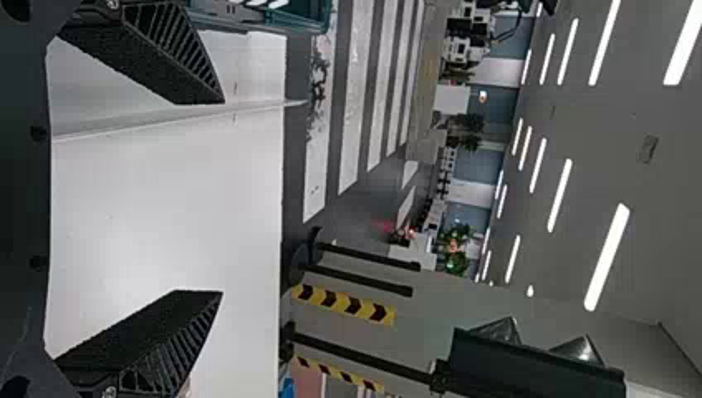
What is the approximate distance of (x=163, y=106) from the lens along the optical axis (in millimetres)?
387

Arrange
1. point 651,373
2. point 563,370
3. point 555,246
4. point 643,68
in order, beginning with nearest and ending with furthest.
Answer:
1. point 563,370
2. point 651,373
3. point 643,68
4. point 555,246

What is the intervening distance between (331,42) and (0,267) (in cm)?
270.1

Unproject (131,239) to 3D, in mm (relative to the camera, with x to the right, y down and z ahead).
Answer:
(-232, 45, 377)

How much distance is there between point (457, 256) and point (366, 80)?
8034 mm

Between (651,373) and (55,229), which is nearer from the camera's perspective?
(55,229)

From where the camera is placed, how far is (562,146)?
6.342 m

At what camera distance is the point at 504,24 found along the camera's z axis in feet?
40.795

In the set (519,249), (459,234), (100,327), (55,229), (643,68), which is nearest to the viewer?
(55,229)

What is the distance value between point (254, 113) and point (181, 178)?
165 millimetres

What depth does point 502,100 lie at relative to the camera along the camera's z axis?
13.370m

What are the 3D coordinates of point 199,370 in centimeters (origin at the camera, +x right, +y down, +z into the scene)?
(-22.7, 25.9, 53.3)

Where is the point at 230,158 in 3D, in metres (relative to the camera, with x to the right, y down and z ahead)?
(-0.172, -0.056, 0.512)

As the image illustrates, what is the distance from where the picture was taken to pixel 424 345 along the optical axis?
2.468m

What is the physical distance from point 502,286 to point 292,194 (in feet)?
27.020

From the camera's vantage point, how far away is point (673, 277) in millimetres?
2640

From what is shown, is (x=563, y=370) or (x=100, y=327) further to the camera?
(x=563, y=370)

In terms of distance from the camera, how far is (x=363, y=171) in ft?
13.214

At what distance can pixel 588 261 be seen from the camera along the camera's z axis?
420.8 centimetres

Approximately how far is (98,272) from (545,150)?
8.528 meters

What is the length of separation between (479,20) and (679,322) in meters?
7.979

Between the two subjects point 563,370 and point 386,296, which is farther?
point 386,296

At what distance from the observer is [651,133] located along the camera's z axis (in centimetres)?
334.9
